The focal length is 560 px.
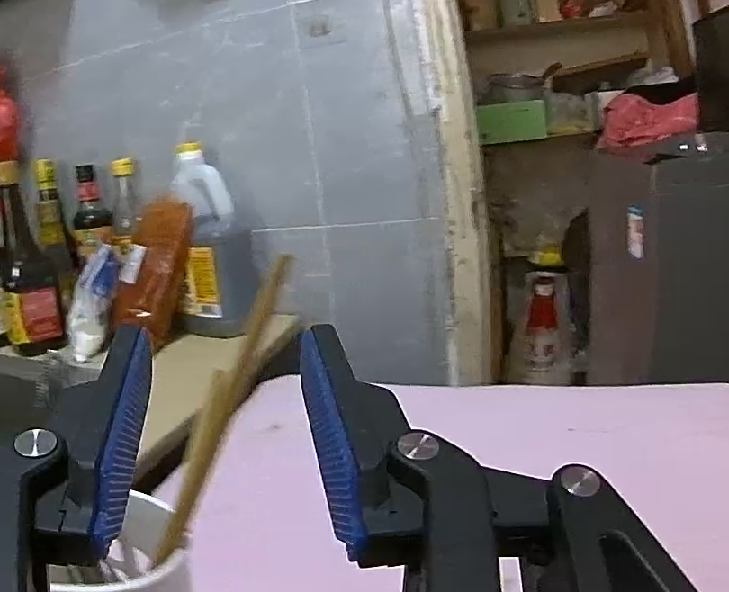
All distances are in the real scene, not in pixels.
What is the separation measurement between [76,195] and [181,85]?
27.0cm

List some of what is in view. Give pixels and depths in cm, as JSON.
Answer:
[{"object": "pink cover", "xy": [635, 492], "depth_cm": 32.1}, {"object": "pantry shelves", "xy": [547, 30], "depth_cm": 170.2}]

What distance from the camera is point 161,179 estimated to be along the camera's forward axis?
0.758 meters

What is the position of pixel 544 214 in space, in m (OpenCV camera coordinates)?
(0.654, -0.263, 1.909)

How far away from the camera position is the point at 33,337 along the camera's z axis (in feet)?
2.099

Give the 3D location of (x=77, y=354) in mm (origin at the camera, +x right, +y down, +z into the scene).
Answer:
(-352, 83, 629)

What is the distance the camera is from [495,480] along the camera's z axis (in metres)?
0.086

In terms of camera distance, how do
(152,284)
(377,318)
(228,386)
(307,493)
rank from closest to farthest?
(228,386) → (307,493) → (152,284) → (377,318)

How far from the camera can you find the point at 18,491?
0.211 ft

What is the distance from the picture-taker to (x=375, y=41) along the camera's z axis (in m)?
0.640

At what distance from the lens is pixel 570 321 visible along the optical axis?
1.636m

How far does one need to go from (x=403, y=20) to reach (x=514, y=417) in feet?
1.568

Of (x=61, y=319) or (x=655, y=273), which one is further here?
(x=655, y=273)

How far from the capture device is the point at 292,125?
27.34 inches

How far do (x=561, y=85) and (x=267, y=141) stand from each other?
1.401 m

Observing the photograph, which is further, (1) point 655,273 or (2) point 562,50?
(2) point 562,50

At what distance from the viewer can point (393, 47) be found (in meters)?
0.640

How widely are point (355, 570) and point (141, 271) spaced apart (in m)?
0.492
